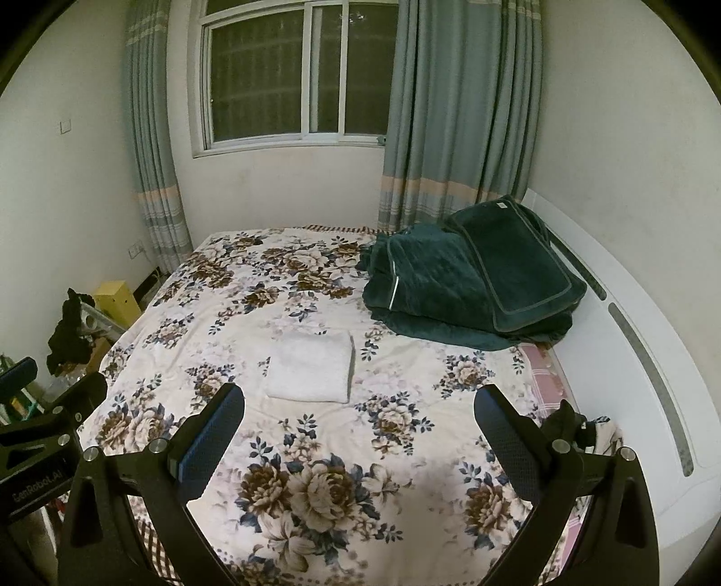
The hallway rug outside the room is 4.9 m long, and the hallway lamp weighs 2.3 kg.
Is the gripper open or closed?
Open
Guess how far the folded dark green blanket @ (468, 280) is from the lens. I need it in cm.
68.3
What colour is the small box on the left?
Yellow
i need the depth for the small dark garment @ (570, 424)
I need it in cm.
40.7
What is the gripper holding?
Nothing
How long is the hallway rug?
The hallway rug is 4.9 m long.
